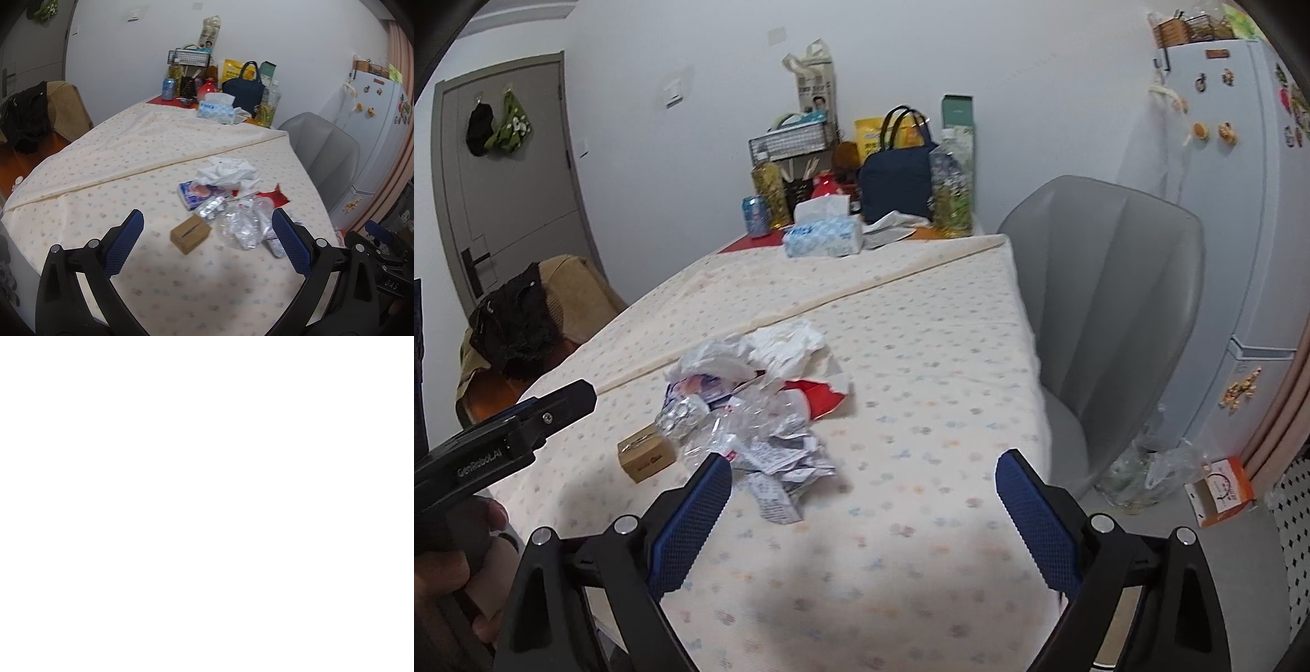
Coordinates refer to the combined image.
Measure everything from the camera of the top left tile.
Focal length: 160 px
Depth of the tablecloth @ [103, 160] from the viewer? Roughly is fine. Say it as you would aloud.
Twenty-nine centimetres.
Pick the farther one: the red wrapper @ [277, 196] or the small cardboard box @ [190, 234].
The red wrapper.
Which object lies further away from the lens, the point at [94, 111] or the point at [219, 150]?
The point at [94, 111].
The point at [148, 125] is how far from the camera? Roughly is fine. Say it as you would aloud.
Forty-five centimetres.
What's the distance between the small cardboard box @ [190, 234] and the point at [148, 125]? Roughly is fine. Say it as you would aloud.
Thirty-seven centimetres.
